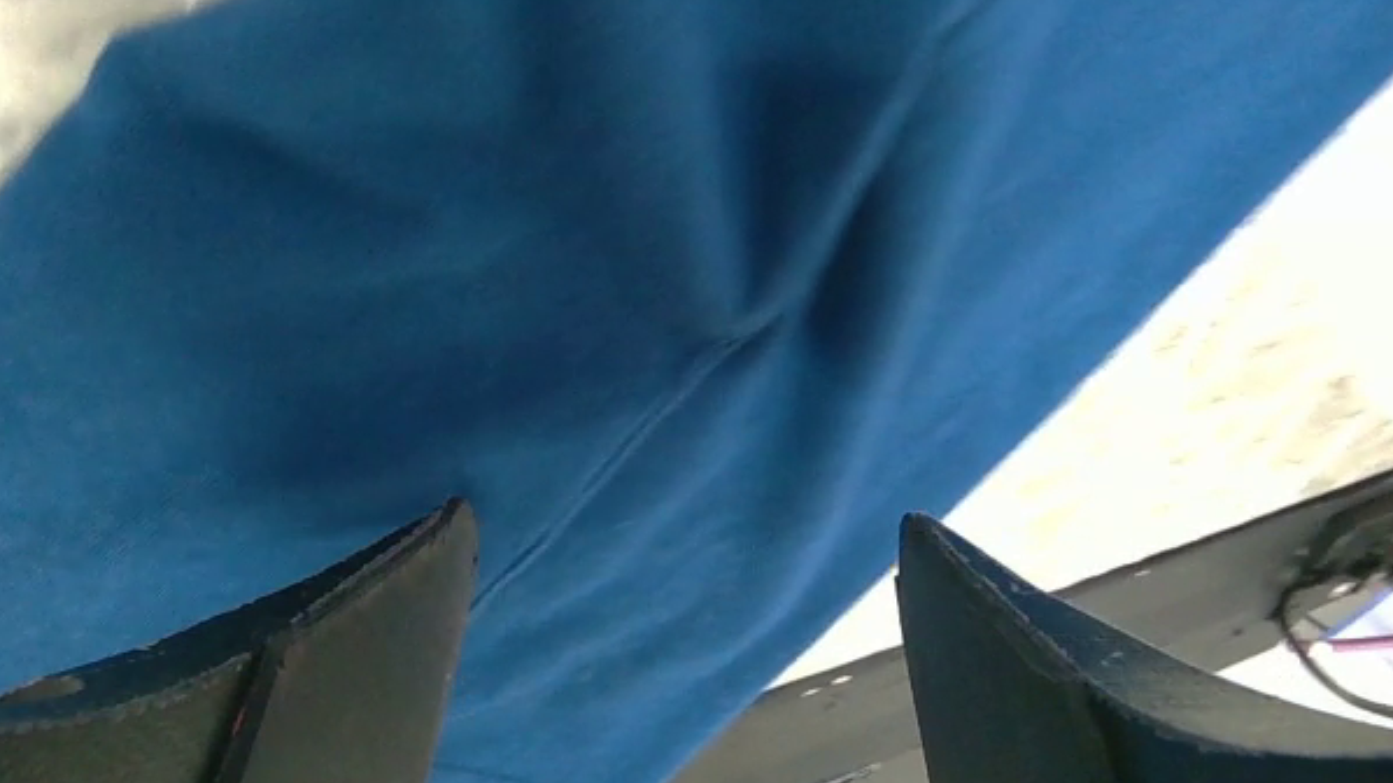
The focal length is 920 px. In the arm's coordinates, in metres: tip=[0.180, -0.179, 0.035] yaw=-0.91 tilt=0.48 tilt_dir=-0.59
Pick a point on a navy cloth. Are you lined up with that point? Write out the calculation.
Navy cloth: pixel (672, 215)
Where the gripper would land: (626, 434)
Gap right in the picture ≈ 0.010 m
Gap up in the picture ≈ 0.043 m
Picture right, in the arm's axes = (cos(yaw), sin(yaw)) = (cos(-0.91), sin(-0.91)) = (0.614, -0.790)
Picture up, in the arm's axes = (-sin(yaw), cos(yaw)) = (0.790, 0.614)
Move = gap right × picture right + gap up × picture up = 0.010 × (0.614, -0.790) + 0.043 × (0.790, 0.614) = (0.040, 0.019) m
New position = tip + move = (0.180, -0.179) + (0.040, 0.019) = (0.220, -0.160) m
Length of the move = √(0.040² + 0.019²) = 0.044 m
Lined up (within 0.02 m)? 0.044 ≥ 0.02, so no
